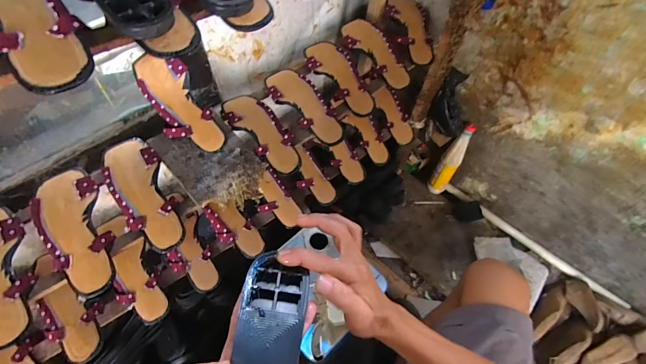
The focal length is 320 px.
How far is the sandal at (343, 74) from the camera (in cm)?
72.8
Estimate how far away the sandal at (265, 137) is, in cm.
65.1
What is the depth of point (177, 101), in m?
0.60
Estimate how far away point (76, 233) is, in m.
0.49
